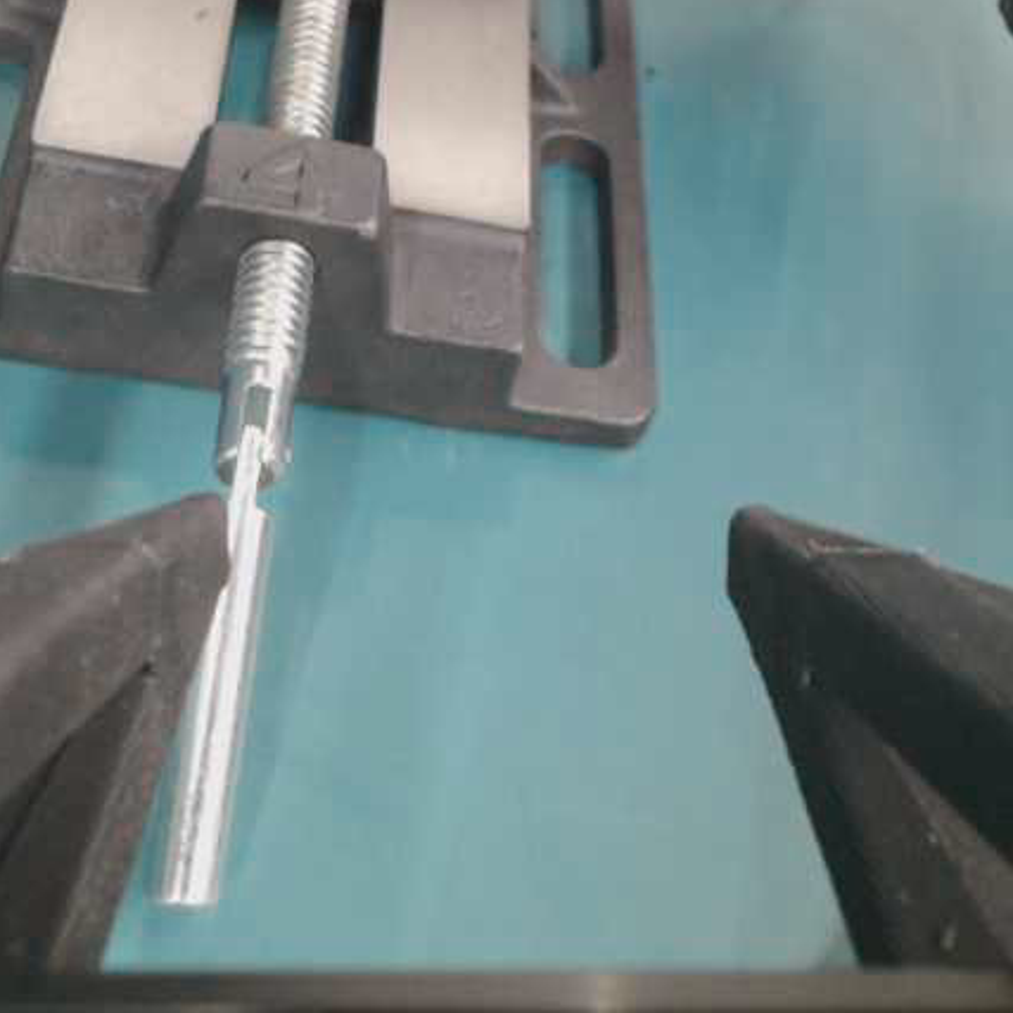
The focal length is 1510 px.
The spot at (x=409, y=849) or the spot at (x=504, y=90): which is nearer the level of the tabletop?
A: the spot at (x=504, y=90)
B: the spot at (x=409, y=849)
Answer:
B: the spot at (x=409, y=849)
